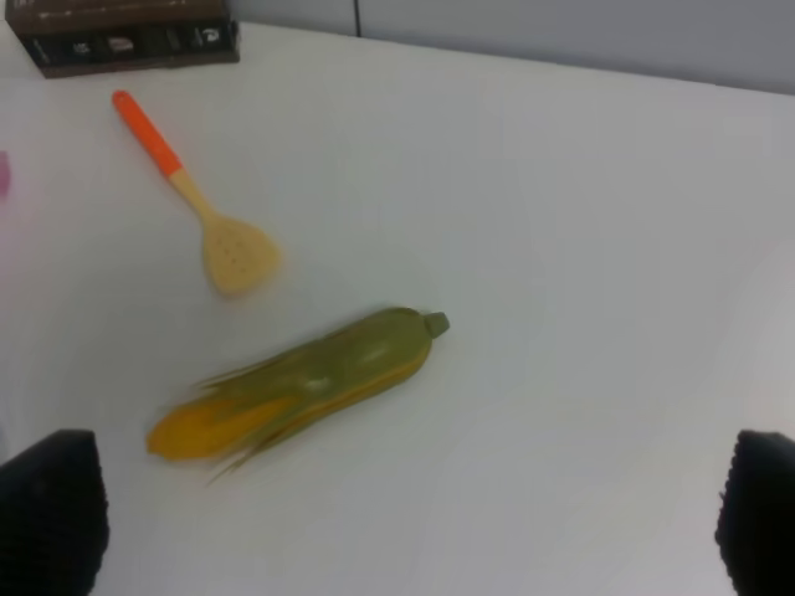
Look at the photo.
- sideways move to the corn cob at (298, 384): Left: 56mm.
